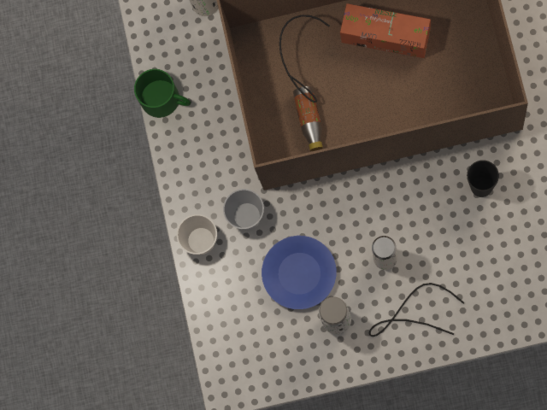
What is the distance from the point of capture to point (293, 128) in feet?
13.081

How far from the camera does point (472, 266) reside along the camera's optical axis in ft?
12.751

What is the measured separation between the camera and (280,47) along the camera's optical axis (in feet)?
12.901

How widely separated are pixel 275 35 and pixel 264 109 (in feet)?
0.587

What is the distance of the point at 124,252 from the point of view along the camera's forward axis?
4.666 meters

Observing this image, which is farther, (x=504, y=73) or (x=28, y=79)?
(x=28, y=79)

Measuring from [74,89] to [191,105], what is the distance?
32.92 inches

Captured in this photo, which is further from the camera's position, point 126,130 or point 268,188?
point 126,130

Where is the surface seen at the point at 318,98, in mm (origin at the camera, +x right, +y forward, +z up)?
(102, 3997, 243)

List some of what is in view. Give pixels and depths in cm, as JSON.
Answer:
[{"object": "cup", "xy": [244, 209], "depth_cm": 395.6}]

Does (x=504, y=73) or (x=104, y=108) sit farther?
(x=104, y=108)

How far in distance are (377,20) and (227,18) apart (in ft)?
1.117

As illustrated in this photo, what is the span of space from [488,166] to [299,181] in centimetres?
42.9

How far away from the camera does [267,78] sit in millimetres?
4018

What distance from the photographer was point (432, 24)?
401.1 cm

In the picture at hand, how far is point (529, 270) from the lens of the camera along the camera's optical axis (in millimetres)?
3873

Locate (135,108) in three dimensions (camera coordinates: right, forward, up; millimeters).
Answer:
(-374, 4749, 263)

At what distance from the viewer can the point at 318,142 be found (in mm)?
3938
